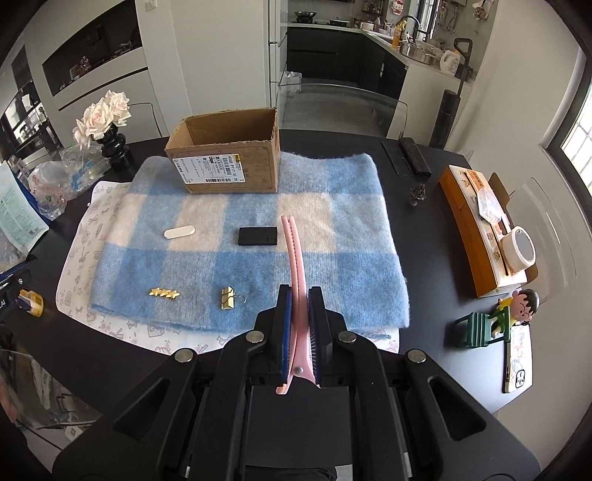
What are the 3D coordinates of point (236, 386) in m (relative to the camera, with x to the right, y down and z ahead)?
(-0.016, 0.039, 0.050)

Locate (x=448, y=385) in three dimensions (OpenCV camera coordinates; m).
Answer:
(0.046, 0.043, 0.045)

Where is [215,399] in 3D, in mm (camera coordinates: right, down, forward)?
(-21, 41, 45)

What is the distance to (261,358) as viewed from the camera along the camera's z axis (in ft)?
0.223

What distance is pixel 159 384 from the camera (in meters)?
0.048

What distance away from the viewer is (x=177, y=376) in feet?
0.168

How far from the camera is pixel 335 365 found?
6.5 centimetres

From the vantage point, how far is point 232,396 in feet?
0.154

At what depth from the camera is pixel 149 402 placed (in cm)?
4.3

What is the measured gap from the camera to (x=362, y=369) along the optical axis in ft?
0.187

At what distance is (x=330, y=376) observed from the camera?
0.062 meters

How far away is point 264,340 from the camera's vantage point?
0.072 metres
